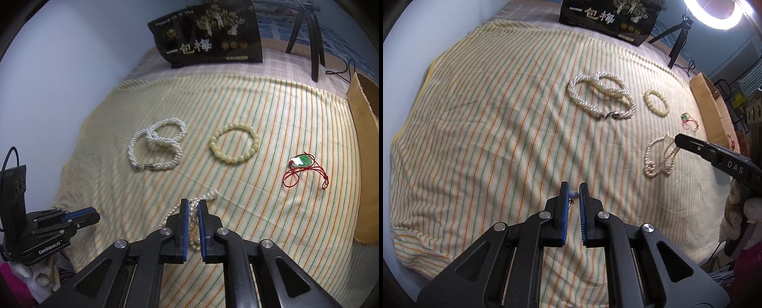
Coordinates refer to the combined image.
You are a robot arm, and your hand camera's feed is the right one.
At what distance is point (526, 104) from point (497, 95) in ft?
0.14

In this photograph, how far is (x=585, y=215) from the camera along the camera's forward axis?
8.3 cm

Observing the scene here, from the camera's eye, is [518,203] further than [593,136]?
No

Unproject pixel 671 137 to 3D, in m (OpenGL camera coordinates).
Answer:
(0.170, 0.021, -0.211)

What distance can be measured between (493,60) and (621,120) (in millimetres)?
216

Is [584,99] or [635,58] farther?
[635,58]

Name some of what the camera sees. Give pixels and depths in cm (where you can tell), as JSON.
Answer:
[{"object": "ring light", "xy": [719, 14]}, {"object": "striped cloth", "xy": [489, 114], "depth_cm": 15.1}, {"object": "small pale bead earring", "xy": [573, 195], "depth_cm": 14.7}]

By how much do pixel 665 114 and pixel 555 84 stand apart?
197 mm

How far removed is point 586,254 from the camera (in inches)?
5.09

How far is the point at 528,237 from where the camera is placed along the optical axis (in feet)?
0.20

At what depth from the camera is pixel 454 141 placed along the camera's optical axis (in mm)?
130

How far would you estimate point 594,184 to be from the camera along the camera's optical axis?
0.16m

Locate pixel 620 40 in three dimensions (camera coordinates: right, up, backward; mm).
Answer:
(122, 282, -288)

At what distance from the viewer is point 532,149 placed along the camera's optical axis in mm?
150

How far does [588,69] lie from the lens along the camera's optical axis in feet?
0.69

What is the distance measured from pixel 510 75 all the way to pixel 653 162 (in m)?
0.24

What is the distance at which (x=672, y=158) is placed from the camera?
198 mm
